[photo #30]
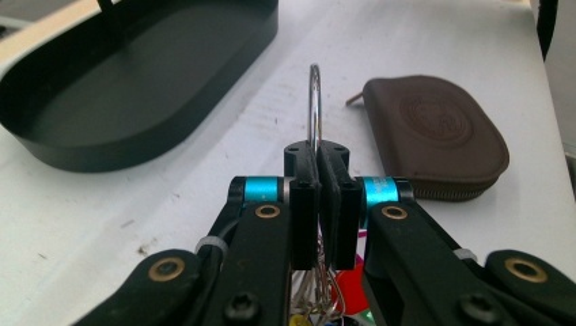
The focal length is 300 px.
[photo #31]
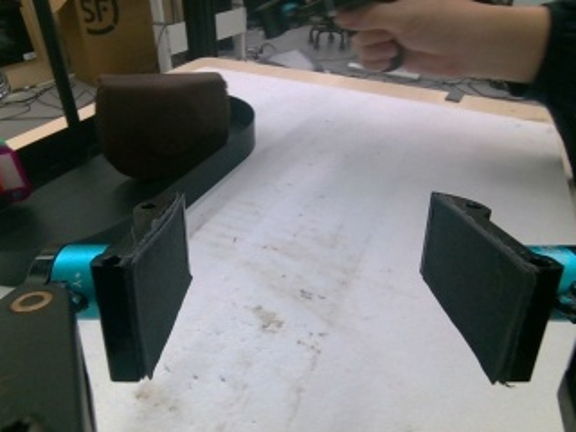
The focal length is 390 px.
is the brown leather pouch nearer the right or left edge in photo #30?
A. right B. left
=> A.
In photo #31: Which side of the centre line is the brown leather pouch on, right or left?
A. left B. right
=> A.
